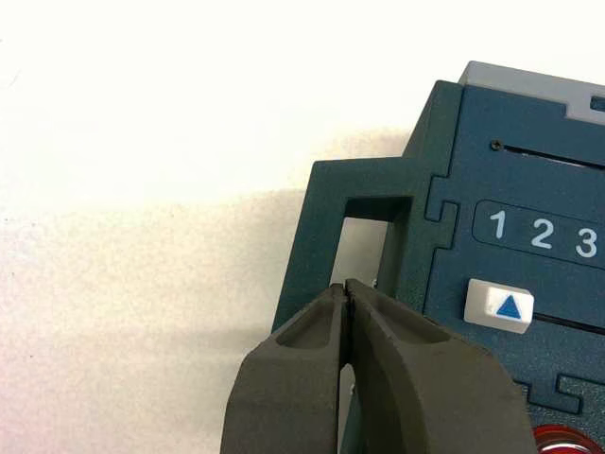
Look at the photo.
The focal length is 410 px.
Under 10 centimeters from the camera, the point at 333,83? no
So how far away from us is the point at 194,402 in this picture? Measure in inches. It's roughly 8.2 inches from the lens.
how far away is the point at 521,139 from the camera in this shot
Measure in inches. Estimated at 5.5 inches.
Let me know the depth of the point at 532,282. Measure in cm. Approximately 13.1 centimeters.
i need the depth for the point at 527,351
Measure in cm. 12.7 centimeters.
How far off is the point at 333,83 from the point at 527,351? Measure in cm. It comes to 17.3 centimeters.
